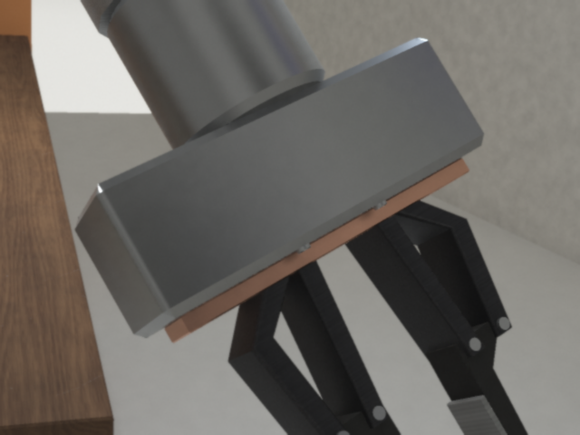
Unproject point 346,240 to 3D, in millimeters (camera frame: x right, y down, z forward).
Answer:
(19, 8, 303)

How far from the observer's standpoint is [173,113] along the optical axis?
0.967 feet

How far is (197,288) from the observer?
10.48 inches

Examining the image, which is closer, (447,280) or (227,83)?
(227,83)

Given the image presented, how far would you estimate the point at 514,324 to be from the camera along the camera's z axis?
3.184 meters

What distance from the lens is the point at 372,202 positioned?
0.986 ft

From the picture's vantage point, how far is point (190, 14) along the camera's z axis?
286 millimetres

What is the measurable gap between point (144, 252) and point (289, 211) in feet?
0.163

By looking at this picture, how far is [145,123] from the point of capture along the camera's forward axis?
5.450 m

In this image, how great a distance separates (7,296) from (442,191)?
3733 mm

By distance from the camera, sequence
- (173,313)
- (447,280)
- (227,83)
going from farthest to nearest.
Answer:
1. (447,280)
2. (227,83)
3. (173,313)

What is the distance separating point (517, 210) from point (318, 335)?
12.873ft

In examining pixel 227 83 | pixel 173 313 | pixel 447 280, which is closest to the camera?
pixel 173 313

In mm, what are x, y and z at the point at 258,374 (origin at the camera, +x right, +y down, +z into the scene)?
(-10, 50, 284)

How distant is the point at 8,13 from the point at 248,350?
2327 millimetres

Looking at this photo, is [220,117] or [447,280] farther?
[447,280]

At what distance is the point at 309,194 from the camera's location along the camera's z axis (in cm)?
29.0

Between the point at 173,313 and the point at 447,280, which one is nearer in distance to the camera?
the point at 173,313

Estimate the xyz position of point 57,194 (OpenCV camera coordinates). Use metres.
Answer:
(-0.318, -0.032, 1.227)

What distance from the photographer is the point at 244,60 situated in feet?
0.937

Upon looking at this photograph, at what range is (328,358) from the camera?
29.3 cm

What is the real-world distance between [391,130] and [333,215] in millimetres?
40

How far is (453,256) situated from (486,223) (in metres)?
3.997
